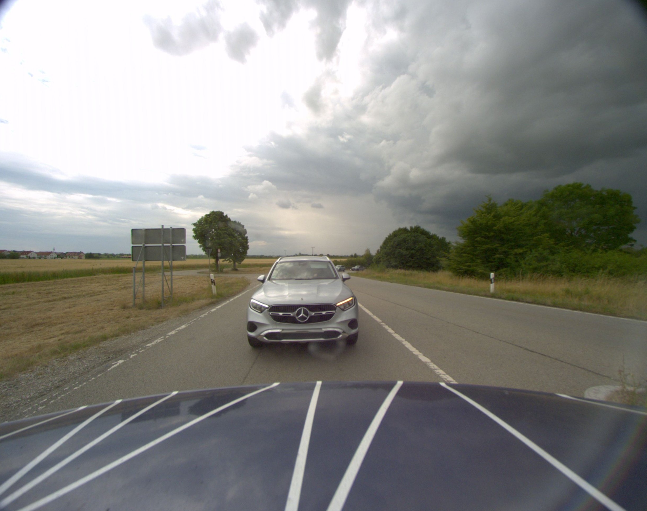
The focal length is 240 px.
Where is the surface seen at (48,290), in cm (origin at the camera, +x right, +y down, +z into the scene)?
(-1606, 205, 1362)

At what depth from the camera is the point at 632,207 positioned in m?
18.7

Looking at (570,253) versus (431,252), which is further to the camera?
(431,252)

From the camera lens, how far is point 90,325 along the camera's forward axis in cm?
651

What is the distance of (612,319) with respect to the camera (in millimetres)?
7039

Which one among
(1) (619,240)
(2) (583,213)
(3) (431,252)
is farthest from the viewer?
(3) (431,252)

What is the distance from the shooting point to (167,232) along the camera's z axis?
8.87 metres

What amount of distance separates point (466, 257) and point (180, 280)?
946 inches

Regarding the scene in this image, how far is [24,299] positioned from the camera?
10259 mm

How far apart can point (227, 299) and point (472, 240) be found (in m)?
19.2

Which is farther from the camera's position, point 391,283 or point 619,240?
point 619,240

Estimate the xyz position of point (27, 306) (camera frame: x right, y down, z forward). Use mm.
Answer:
(-11760, 2022, 9256)

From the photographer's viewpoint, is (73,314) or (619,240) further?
(619,240)

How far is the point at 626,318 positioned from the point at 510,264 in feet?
35.0

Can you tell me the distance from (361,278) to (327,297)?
21538 mm

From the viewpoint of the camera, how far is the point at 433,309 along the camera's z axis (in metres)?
8.11

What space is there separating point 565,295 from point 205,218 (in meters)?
33.0

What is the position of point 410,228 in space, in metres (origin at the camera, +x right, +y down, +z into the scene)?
(16.50, -5.09, 46.32)

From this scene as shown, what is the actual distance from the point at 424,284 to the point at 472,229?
647 centimetres

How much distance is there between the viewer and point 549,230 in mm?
19794

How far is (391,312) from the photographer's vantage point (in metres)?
7.43

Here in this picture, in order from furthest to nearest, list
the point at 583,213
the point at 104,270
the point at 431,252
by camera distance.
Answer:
the point at 431,252 > the point at 104,270 > the point at 583,213

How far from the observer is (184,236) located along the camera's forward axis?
8983 millimetres
